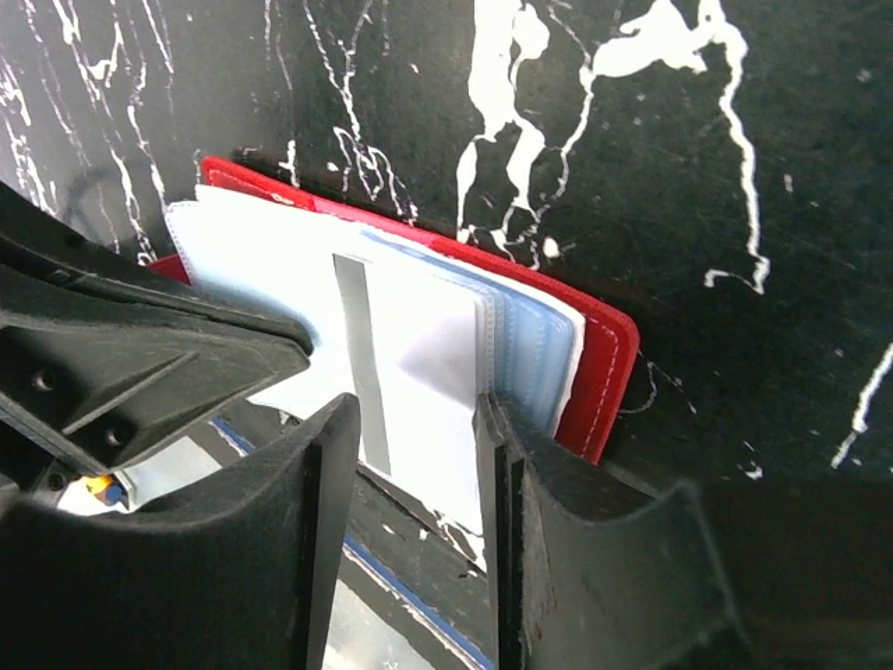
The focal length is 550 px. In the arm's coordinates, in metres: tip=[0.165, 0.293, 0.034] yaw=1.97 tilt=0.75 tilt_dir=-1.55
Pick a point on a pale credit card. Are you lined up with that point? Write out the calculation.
Pale credit card: pixel (419, 349)
Where the gripper would land if lowered straight down: (443, 382)
Error right in the picture ~ -0.009 m
Error up in the picture ~ 0.008 m
Picture right, in the arm's axes = (cos(yaw), sin(yaw)) = (cos(1.97), sin(1.97)) = (-0.389, 0.921)
Picture up, in the arm's axes = (-sin(yaw), cos(yaw)) = (-0.921, -0.389)
Move = error right * picture right + error up * picture up = -0.009 * (-0.389, 0.921) + 0.008 * (-0.921, -0.389) = (-0.004, -0.011) m
New position = tip + move = (0.165, 0.293) + (-0.004, -0.011) = (0.161, 0.282) m
Distance to move = sqrt((-0.004)**2 + (-0.011)**2) = 0.012 m
Lined up (within 0.02 m)? 0.012 < 0.02, so yes
